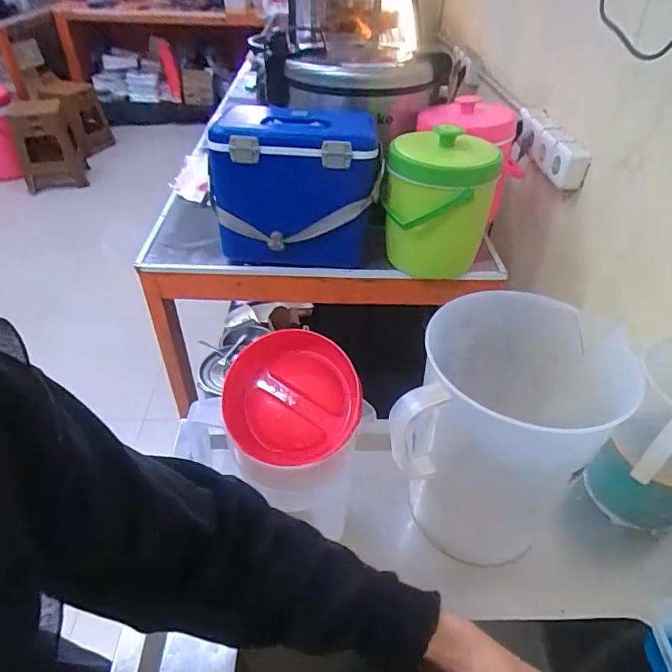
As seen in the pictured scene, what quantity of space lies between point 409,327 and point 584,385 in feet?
1.968

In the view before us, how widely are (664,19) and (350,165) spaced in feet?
1.816

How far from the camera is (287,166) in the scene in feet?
3.095

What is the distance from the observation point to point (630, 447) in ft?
1.886

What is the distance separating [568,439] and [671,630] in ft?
0.818

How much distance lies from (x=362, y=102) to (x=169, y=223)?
0.550 metres

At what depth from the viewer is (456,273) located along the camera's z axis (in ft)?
3.432

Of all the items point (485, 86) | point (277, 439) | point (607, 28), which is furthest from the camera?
point (485, 86)

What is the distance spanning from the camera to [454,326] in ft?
1.830

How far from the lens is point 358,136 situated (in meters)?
0.959

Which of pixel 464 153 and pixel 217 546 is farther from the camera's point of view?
pixel 464 153

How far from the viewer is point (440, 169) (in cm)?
88.9

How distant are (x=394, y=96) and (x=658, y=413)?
870 mm

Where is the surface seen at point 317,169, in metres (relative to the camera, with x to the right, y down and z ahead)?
(-0.036, -0.316, 0.937)

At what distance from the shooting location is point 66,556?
0.326 m

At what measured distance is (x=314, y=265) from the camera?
1.056 meters

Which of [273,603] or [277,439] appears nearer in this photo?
[273,603]

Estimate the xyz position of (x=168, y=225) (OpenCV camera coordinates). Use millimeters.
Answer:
(-419, -275, 1231)

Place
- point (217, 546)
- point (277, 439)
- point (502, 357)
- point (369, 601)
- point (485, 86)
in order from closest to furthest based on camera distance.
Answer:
1. point (217, 546)
2. point (369, 601)
3. point (277, 439)
4. point (502, 357)
5. point (485, 86)

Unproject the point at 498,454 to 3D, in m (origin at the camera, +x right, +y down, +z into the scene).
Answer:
(0.161, 0.117, 0.488)

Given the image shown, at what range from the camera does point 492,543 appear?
587 millimetres

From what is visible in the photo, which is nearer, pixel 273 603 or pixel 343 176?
pixel 273 603

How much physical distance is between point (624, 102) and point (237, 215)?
71.7 cm
